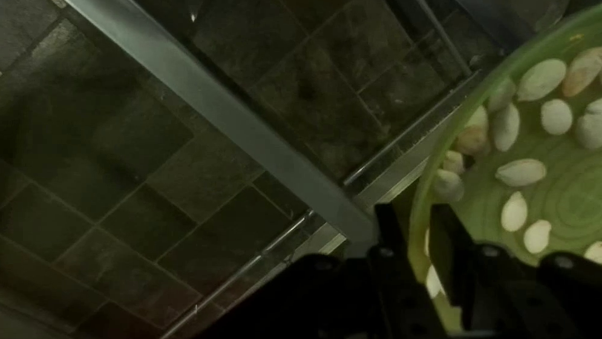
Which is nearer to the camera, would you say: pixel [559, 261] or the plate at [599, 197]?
Pixel [559, 261]
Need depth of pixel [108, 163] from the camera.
94.0cm
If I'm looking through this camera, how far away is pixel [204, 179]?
98.3cm
